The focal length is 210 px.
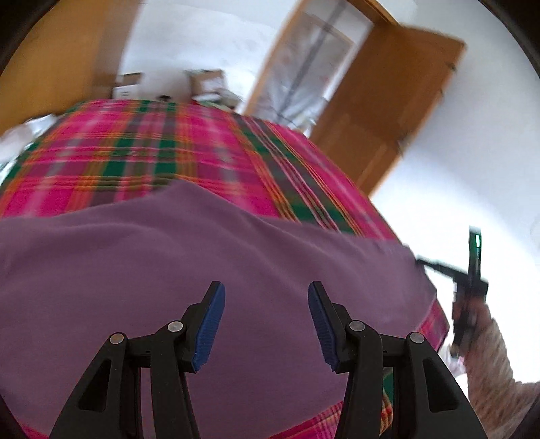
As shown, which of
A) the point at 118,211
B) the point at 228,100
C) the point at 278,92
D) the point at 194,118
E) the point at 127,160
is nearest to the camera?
the point at 118,211

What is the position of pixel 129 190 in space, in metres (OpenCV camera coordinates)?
(-0.166, -0.049, 0.203)

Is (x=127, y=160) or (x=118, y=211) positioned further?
(x=127, y=160)

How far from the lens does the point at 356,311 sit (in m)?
0.203

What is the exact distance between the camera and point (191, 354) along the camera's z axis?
0.063m

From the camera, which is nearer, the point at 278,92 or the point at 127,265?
the point at 127,265

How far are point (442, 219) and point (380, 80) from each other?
117.7cm

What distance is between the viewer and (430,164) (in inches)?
43.83

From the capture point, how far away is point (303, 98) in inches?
67.00

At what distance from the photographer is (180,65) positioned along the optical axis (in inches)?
36.37

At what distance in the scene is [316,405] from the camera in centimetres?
12.1

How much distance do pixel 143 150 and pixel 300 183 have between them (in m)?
0.286

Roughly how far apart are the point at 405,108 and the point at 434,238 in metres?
0.941

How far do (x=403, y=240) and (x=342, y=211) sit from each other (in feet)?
4.338

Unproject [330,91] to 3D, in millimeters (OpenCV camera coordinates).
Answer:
(629, -1441, 1703)

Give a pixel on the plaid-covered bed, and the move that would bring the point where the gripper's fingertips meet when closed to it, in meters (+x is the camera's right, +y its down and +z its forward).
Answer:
(169, 158), offset (-0.150, -0.145, 0.144)

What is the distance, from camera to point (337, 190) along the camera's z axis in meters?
0.446

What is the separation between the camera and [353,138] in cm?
147.3
